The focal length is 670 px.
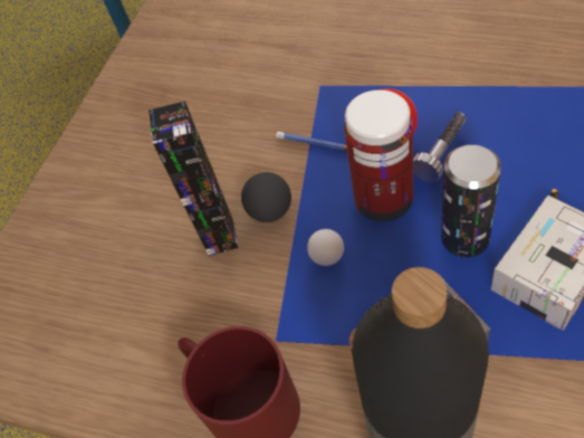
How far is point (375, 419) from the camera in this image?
0.458 m

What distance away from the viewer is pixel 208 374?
0.644 m

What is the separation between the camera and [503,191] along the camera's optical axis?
76.6 cm

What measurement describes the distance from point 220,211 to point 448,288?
250mm

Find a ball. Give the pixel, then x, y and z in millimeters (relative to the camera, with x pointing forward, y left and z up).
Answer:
[266,197], at (751, 28, 24)

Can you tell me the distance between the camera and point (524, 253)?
0.665 meters

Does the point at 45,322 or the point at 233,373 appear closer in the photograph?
the point at 233,373

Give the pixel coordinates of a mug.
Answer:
(240, 389)

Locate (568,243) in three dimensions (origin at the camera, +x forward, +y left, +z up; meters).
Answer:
(0.664, -0.279, -0.024)

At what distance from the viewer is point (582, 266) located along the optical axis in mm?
647

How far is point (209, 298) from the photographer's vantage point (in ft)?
2.459

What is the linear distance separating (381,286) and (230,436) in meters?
0.230

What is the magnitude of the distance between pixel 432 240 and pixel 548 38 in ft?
1.191

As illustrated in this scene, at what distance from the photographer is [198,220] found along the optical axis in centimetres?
72.5

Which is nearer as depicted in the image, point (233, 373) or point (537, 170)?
point (233, 373)

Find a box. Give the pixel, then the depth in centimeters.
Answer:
(555, 262), 65.4 centimeters

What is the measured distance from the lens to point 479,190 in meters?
0.621

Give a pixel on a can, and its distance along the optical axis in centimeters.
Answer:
(469, 199), 63.3 centimeters

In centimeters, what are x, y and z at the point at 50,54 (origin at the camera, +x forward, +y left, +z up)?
(204.2, 71.1, 48.7)

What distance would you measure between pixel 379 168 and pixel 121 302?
0.325 meters
